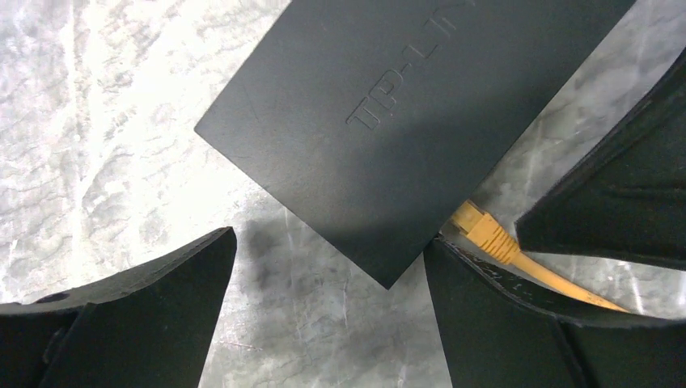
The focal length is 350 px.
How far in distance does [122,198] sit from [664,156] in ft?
0.683

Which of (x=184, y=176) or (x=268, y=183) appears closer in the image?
(x=268, y=183)

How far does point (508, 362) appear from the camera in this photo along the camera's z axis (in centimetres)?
7.5

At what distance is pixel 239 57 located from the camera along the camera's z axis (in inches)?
6.22

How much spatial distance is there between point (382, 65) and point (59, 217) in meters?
0.167

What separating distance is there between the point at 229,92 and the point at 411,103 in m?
0.070

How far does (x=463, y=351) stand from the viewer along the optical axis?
102mm

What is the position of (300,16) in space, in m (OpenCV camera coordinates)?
(-0.016, -0.068, 0.131)

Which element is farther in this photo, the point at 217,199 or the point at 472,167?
the point at 217,199

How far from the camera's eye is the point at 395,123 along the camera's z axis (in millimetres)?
131

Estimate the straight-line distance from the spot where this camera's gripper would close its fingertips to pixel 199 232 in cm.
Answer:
6.3

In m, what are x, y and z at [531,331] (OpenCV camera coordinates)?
(0.036, 0.026, 0.066)

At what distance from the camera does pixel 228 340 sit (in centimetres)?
16.7

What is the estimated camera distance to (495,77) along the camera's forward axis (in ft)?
0.423

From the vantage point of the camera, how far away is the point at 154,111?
6.37 inches

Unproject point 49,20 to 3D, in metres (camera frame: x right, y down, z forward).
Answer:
(-0.136, -0.082, 0.161)

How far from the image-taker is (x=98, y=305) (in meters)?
0.069

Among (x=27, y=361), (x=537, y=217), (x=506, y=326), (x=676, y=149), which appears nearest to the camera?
(x=27, y=361)

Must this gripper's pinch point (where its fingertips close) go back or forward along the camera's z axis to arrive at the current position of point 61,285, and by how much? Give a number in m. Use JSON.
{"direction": "forward", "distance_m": 0.021}

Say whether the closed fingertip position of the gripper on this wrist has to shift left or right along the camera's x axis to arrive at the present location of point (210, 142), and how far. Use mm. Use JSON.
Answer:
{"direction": "left", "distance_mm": 45}

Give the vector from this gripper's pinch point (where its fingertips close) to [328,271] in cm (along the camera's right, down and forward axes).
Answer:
(0.0, 1.7, 1.3)

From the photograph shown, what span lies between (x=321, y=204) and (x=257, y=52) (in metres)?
0.063

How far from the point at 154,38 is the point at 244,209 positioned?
0.089 m

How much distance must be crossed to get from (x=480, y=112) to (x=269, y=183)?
3.30 inches

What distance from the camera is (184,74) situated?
160mm

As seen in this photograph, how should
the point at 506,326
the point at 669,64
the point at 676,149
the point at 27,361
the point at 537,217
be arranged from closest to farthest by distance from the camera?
the point at 27,361, the point at 506,326, the point at 676,149, the point at 537,217, the point at 669,64

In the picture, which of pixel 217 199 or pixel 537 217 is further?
pixel 217 199
